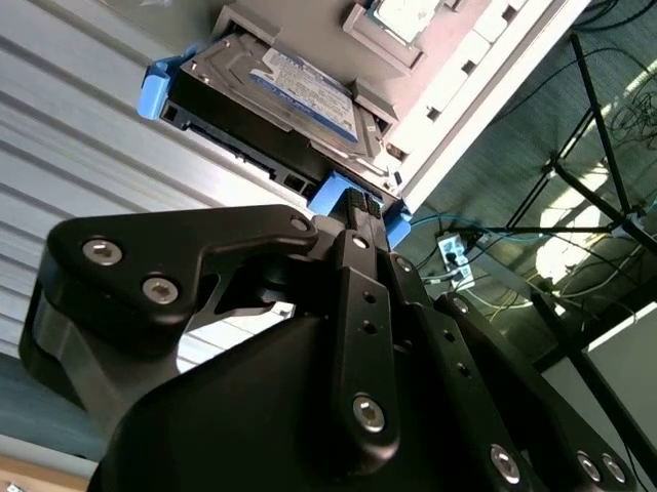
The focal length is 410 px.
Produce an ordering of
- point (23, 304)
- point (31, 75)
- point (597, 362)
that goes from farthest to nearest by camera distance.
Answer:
point (597, 362) > point (23, 304) > point (31, 75)

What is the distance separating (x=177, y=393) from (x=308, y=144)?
120 millimetres

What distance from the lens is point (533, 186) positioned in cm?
124.8

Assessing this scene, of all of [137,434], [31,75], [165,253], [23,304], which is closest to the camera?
[137,434]

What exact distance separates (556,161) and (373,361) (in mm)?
1326

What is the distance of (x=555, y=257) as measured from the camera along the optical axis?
4.532 ft

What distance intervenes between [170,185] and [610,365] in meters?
1.539

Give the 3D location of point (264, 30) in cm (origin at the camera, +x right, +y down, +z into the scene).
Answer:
(-3.8, -12.9, 24.3)

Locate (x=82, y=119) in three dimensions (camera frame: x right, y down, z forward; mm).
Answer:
(-188, -96, 309)

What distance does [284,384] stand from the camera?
2.84 inches

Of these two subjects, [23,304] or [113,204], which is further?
[23,304]

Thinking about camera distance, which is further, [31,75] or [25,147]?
[25,147]

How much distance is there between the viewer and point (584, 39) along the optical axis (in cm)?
103.4

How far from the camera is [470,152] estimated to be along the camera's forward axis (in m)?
1.191

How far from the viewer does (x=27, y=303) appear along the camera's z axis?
0.412 metres

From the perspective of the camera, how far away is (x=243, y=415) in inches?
2.49

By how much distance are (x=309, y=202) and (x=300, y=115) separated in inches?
1.55

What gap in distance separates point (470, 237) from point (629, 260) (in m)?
0.589

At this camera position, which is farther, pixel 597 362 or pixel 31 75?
pixel 597 362

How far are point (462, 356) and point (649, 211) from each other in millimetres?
1583

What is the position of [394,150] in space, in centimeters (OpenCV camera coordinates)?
(5.4, -7.5, 32.6)

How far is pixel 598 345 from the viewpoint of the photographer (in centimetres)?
140.0

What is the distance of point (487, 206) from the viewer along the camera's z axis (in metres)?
1.287
